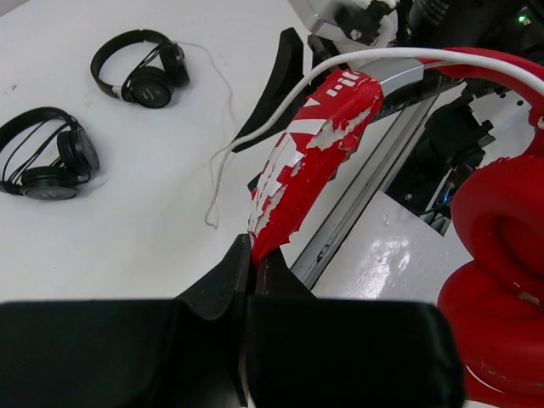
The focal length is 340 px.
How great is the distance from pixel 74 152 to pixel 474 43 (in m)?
0.474

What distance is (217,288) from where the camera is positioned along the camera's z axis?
0.088 metres

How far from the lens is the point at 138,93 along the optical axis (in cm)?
53.9

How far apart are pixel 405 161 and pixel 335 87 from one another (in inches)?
20.57

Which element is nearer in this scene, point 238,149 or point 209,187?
point 238,149

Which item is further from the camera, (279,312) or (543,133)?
(543,133)

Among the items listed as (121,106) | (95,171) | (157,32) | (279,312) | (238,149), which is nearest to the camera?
(279,312)

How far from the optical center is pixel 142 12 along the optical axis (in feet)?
2.138

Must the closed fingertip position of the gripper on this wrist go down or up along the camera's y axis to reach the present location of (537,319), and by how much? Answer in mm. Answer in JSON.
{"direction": "down", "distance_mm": 34}

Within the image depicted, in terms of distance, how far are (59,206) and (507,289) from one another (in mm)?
543

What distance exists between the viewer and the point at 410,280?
1.660 feet

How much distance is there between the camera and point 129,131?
55.0cm

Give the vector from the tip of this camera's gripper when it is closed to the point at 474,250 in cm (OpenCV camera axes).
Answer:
(11.3, 0.6, 2.6)

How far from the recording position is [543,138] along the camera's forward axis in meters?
0.136

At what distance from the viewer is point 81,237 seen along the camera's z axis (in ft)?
1.562

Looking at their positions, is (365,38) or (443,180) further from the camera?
(443,180)

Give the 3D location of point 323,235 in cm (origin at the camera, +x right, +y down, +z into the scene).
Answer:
(8.1, 4.4, 52.6)

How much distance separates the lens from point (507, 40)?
241mm

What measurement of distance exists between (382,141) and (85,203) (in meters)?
0.505

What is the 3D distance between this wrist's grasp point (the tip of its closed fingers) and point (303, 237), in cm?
37.5

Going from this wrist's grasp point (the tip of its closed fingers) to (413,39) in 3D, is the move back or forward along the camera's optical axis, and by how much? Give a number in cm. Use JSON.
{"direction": "forward", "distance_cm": 8.0}

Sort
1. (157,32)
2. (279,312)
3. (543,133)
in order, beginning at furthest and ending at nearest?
(157,32) → (543,133) → (279,312)

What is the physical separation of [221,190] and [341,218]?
0.197m

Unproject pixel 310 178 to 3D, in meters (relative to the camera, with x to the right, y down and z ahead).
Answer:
(0.012, -0.009, 0.108)

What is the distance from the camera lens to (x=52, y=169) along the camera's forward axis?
446 millimetres

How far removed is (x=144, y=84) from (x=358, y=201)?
1.284 feet

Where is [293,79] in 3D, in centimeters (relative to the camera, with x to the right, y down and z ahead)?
(1.8, -10.4, 27.1)
